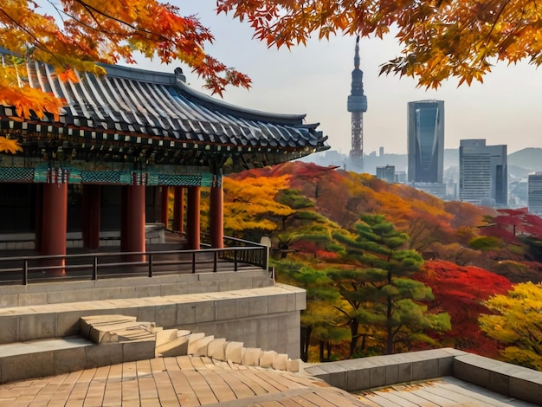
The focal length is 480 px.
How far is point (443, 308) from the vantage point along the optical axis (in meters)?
24.4

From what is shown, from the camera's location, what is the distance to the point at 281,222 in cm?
2948

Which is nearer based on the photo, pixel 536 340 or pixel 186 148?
pixel 186 148

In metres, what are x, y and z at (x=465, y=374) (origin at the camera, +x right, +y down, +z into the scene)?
(3.74, 3.29, 9.28)

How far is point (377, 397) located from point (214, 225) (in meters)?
7.13

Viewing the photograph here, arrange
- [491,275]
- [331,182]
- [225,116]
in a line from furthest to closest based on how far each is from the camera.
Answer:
[331,182], [491,275], [225,116]

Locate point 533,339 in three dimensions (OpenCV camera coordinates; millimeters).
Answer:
(9831, 5102, 18031)

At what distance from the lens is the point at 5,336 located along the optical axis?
29.5ft

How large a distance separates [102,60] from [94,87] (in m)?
5.13

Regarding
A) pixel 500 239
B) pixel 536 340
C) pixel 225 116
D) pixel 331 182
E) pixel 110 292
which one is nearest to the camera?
pixel 110 292

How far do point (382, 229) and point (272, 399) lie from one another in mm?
19519

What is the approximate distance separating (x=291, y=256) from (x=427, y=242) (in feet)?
34.1

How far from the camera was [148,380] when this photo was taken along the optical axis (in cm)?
694

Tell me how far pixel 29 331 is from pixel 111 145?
4503mm

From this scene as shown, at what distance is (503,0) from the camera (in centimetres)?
473

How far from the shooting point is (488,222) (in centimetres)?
3338

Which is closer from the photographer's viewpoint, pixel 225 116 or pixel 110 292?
pixel 110 292

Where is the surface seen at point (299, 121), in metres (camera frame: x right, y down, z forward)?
(0.80, -2.32, 13.64)

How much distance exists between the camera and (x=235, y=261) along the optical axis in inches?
505

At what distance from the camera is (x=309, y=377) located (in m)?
8.49

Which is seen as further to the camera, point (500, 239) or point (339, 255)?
point (500, 239)

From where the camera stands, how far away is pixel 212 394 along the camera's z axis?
20.6 feet

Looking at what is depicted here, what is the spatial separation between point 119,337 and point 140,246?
4.38 m
